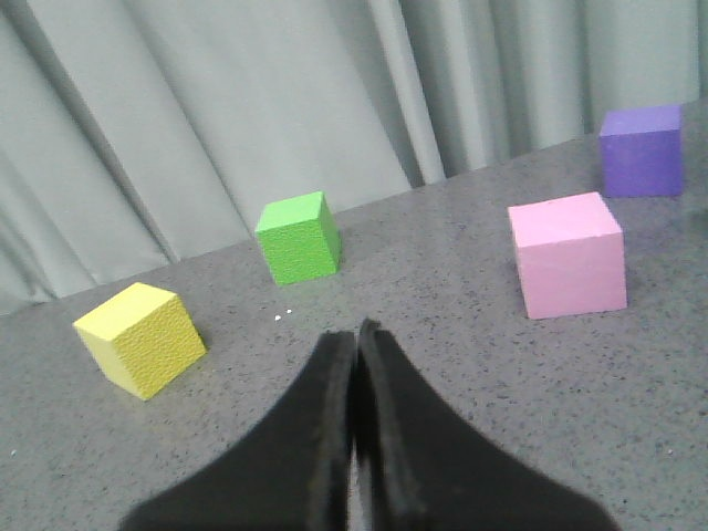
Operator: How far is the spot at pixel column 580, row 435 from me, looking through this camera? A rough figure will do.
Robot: approx. 0.29 metres
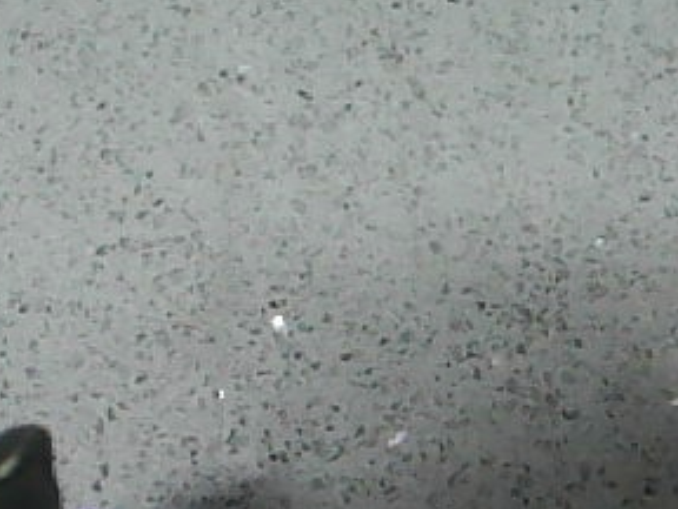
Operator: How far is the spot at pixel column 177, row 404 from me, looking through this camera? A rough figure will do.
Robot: approx. 0.29 metres
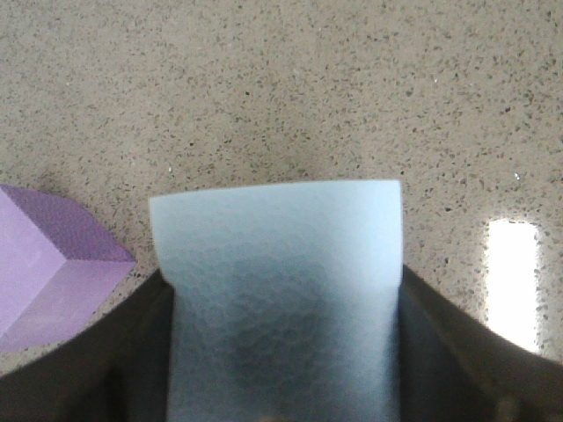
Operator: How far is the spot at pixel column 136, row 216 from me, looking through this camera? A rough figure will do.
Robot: approx. 0.26 metres
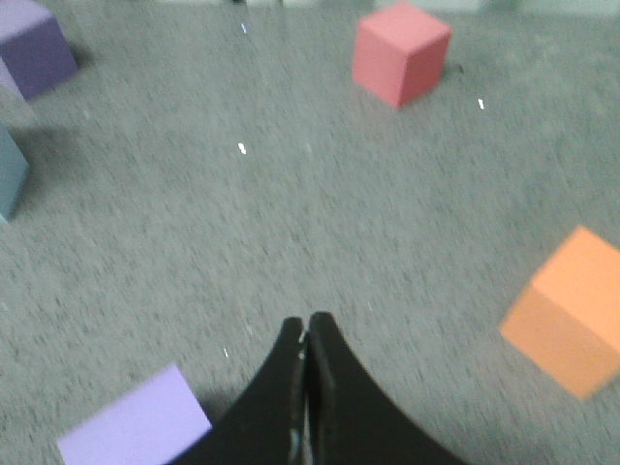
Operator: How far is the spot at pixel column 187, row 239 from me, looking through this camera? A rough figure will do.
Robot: approx. 0.36 metres
